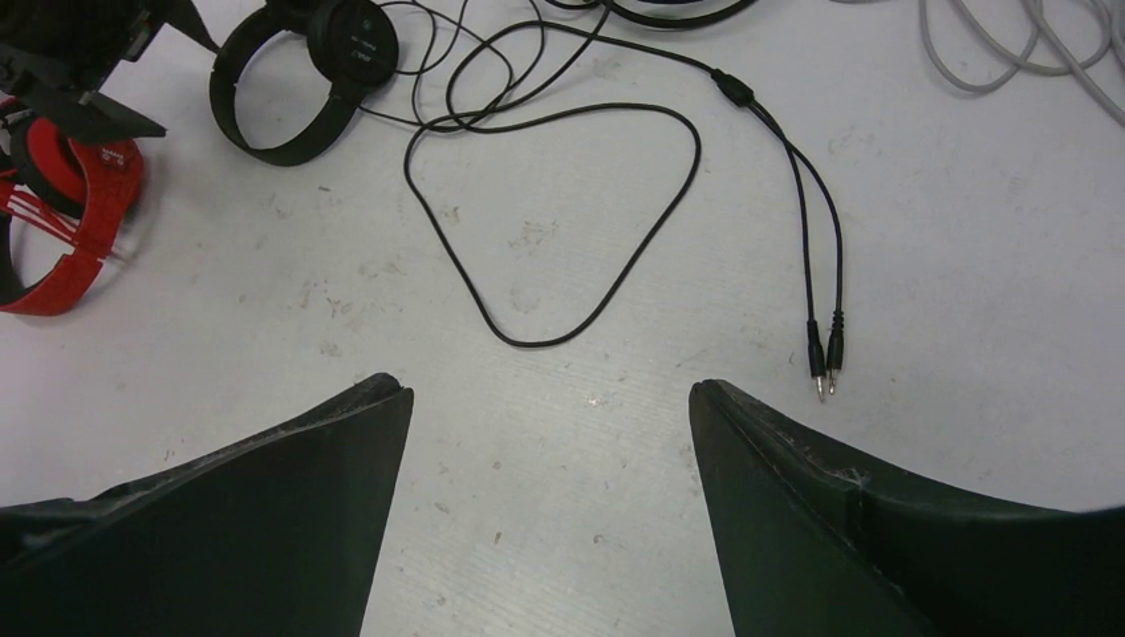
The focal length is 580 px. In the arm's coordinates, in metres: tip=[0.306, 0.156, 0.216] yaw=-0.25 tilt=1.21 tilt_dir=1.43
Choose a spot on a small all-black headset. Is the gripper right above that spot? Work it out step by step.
Small all-black headset: pixel (345, 27)
Spot straight below the gripper: (648, 457)
Offset right in the picture ≈ -0.213 m
Offset up in the picture ≈ 0.326 m
Picture right, in the arm's axes = (cos(yaw), sin(yaw)) = (cos(-0.25), sin(-0.25)) = (0.969, -0.247)
Picture up, in the arm's axes = (-sin(yaw), cos(yaw)) = (0.247, 0.969)
Move = offset right * picture right + offset up * picture up = -0.213 * (0.969, -0.247) + 0.326 * (0.247, 0.969) = (-0.126, 0.369) m
Goal = tip + move = (0.306, 0.156) + (-0.126, 0.369) = (0.180, 0.525) m
Distance to move = sqrt((-0.126)^2 + 0.369^2) = 0.390 m
Lined up (within 0.02 m)? 0.390 >= 0.02, so no
